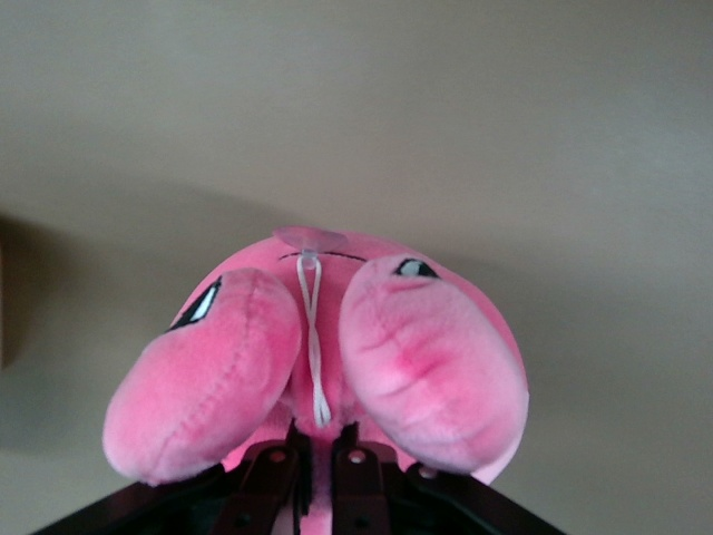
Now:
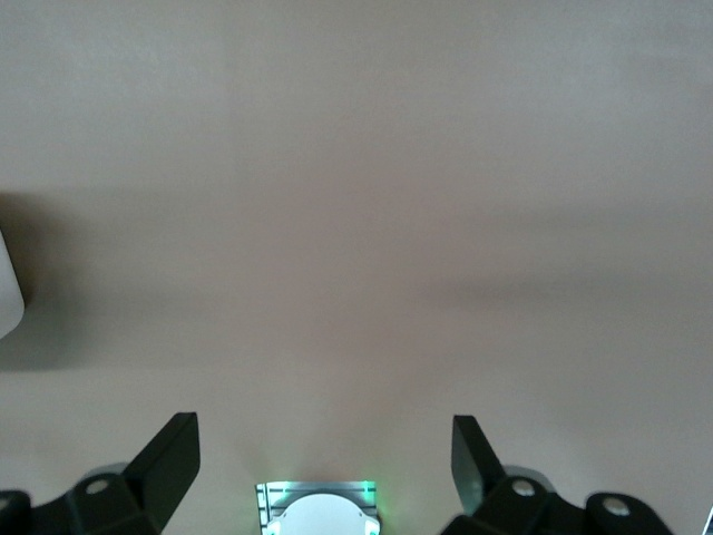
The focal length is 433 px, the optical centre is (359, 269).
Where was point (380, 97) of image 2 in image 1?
[591, 244]
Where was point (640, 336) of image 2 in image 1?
out of view
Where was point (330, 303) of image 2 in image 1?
hidden
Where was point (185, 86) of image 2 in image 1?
[329, 151]
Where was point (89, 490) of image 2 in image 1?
on the gripper
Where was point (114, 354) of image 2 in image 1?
[103, 457]
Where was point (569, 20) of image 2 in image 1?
out of view
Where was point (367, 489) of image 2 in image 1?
out of view
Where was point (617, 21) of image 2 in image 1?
out of view
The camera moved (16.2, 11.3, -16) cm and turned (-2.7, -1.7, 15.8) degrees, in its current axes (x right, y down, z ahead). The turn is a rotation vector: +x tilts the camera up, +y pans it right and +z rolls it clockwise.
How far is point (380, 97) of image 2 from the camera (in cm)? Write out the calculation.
Same point in image 1: (591, 244)
Lens distortion: small
Corrected for the turn = (591, 244) rotated by (2.7, 1.7, -15.8) degrees = (591, 158)
Shift in x = 591 − 380 = 211 px
Pixels from centre = 591 − 359 = 232 px
Depth = (focal length × move right − pixels from centre × move ahead) ÷ shift = (433 × 16.2 − 232 × (-16)) ÷ 211 = (7014.6 − (-3712)) ÷ 211 = 10726.6 ÷ 211 = 50.8 cm
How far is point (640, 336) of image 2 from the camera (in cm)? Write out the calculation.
Same point in image 1: out of view, so can't triangulate
Depth by eye ≈ 61.4 cm
